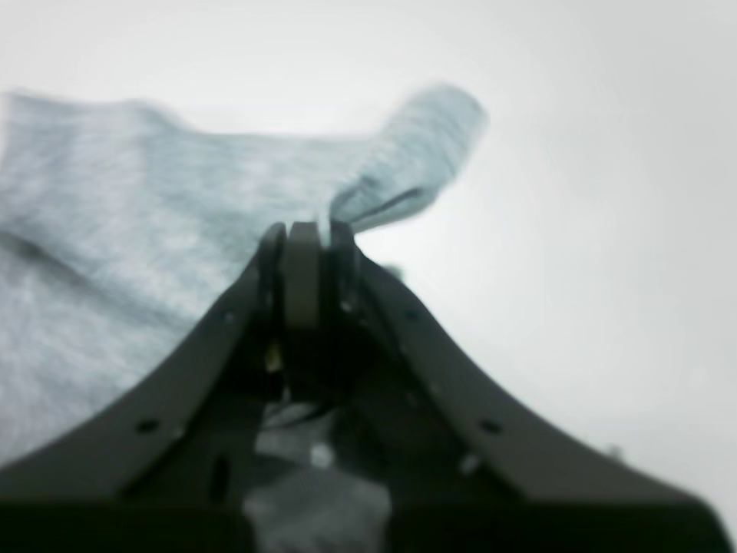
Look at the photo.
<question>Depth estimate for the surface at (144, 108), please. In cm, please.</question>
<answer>13.9 centimetres</answer>
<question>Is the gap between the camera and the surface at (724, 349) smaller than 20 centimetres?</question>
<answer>Yes</answer>
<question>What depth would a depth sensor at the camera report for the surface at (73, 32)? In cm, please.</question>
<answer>14.0 centimetres</answer>
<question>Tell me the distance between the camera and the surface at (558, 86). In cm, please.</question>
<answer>13.9 centimetres</answer>
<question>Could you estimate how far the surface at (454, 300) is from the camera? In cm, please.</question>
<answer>14.0 centimetres</answer>
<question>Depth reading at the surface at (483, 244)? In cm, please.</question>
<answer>13.9 centimetres</answer>
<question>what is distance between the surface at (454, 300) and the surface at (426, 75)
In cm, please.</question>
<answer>7.5 centimetres</answer>
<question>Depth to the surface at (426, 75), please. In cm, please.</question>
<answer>14.1 centimetres</answer>
